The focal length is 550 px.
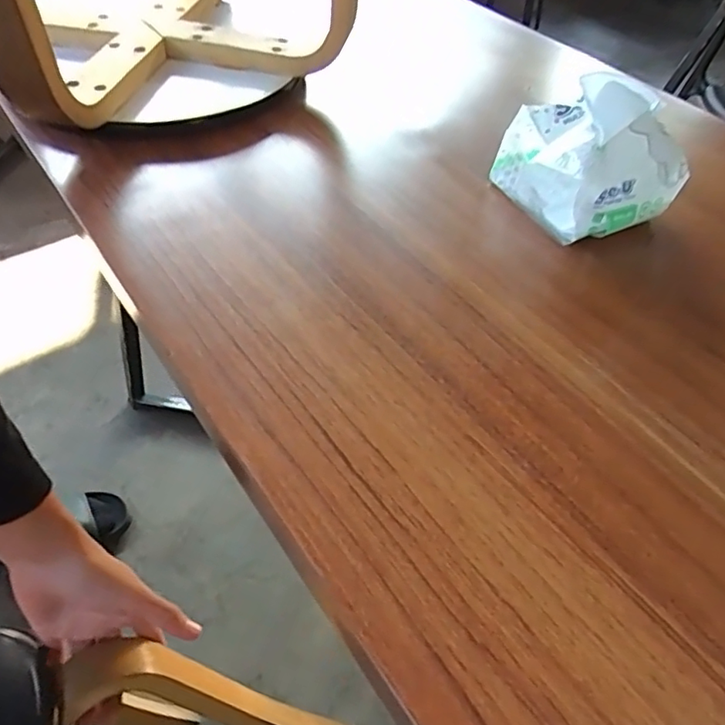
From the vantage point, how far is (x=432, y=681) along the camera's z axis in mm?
216

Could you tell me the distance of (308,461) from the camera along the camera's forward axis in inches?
10.85

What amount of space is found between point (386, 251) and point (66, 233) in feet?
4.93

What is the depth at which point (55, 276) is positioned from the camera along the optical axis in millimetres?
1575

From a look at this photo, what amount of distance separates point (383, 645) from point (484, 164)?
1.256 feet

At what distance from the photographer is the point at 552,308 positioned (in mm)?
359

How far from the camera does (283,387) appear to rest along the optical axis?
1.000 ft

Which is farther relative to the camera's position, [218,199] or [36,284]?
[36,284]

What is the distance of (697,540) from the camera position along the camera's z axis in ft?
0.86

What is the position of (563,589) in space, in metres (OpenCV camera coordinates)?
(0.090, 0.101, 0.243)

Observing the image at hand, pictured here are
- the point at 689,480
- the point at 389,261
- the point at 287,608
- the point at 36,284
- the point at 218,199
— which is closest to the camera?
the point at 689,480

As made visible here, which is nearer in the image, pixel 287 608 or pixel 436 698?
pixel 436 698

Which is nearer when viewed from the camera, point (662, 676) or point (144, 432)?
point (662, 676)

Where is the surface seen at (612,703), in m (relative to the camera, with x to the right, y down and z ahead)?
(0.099, 0.135, 0.215)

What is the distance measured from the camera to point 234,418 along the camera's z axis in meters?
0.29

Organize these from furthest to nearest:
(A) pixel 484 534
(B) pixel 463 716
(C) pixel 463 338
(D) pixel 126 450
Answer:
(D) pixel 126 450 > (C) pixel 463 338 > (A) pixel 484 534 > (B) pixel 463 716

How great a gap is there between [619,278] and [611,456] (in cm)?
15.3

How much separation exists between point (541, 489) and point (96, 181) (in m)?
0.39

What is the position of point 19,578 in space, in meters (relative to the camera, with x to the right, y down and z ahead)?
(-0.250, 0.157, 0.398)

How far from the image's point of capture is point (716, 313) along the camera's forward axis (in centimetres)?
36.7

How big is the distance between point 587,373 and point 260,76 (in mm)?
408

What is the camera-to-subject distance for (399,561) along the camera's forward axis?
24.7 cm

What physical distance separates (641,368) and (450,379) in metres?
0.12
